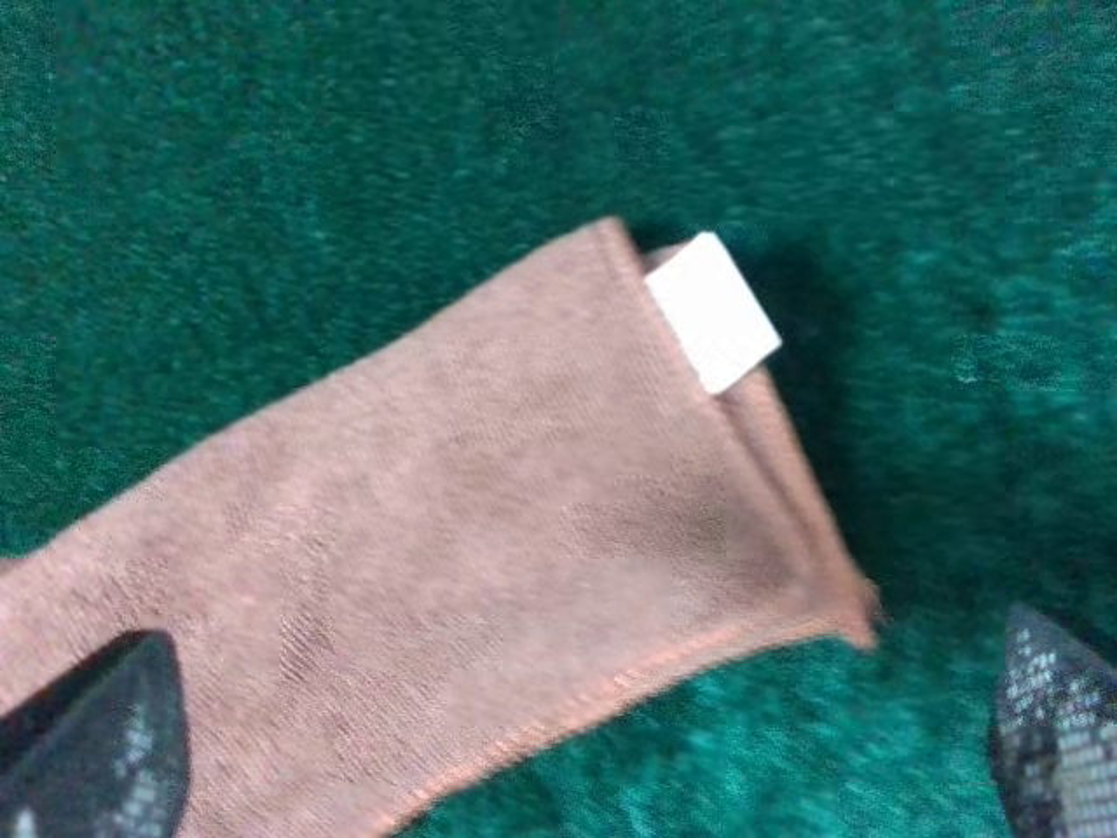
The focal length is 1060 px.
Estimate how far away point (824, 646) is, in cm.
24.5
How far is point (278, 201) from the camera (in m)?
0.240
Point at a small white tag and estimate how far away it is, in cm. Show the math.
Location: (726, 336)
Edge pixels: (676, 254), (746, 370)
Span in pixels = √((746 - 676)² + (370 - 254)²) = 135 px
Real span ≈ 2.7 cm
Depth = focal length · real span / span in pixels = 1060 · 2.7 / 135 = 21.2 cm
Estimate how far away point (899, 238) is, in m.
0.237
